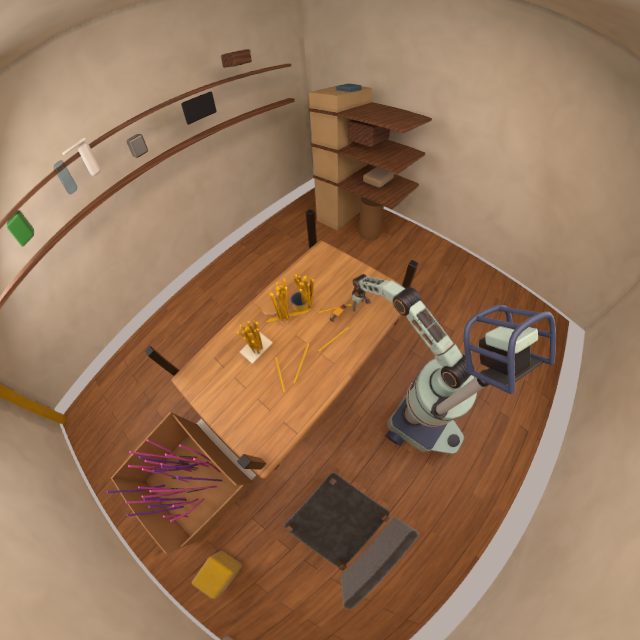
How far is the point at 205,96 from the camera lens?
1.500 meters

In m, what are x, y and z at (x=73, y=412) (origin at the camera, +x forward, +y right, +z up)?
(2.104, -2.779, -1.043)

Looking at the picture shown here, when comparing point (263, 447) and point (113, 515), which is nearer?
point (263, 447)

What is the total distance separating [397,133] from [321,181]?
1.061 metres

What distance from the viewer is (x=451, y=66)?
1560 millimetres

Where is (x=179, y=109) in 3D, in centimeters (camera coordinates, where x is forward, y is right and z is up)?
(179.1, -129.8, 194.5)

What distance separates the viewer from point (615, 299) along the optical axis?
1798 mm

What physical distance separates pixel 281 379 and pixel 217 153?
2.479 metres

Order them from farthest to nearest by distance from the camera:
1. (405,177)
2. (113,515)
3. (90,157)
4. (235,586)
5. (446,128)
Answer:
(405,177) → (446,128) → (113,515) → (235,586) → (90,157)

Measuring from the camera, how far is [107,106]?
1.255m

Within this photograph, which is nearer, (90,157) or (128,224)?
(90,157)

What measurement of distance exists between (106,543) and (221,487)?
131.6cm

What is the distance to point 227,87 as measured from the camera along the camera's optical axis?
197.9 cm

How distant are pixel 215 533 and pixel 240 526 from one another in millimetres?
234

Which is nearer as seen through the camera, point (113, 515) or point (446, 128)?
point (113, 515)

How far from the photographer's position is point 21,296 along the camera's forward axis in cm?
140.8

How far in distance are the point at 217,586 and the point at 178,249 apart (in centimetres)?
324.9

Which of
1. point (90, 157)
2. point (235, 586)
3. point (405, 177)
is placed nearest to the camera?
point (90, 157)

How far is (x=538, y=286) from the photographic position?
2.593 meters

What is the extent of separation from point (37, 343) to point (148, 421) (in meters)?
1.471

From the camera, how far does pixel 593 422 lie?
57.44 inches

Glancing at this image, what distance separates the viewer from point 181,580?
134.7 cm

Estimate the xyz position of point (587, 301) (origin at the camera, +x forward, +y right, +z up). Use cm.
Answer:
(213.5, 311.9, 21.6)
